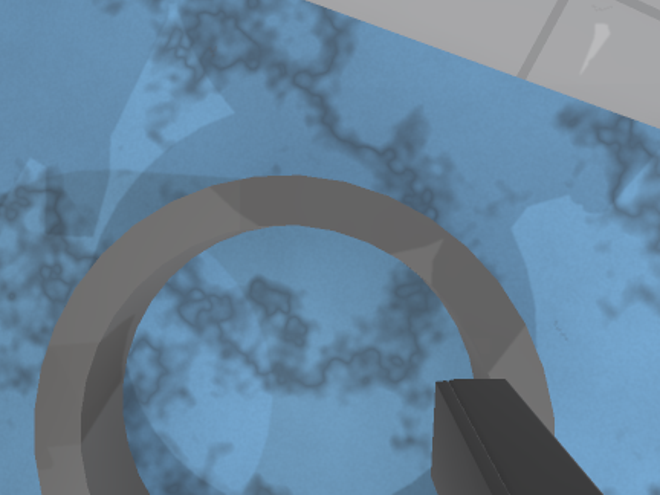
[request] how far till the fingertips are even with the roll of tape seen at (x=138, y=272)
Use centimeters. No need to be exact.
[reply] 3 cm
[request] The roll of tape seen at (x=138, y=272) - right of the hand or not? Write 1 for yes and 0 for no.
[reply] 0
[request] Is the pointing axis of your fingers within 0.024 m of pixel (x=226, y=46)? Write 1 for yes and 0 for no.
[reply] 0
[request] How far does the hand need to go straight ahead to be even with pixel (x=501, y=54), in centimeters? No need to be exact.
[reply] 6 cm
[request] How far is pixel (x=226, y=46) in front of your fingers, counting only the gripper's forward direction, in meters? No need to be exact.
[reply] 0.07 m
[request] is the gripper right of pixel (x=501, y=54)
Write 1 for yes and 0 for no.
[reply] 0
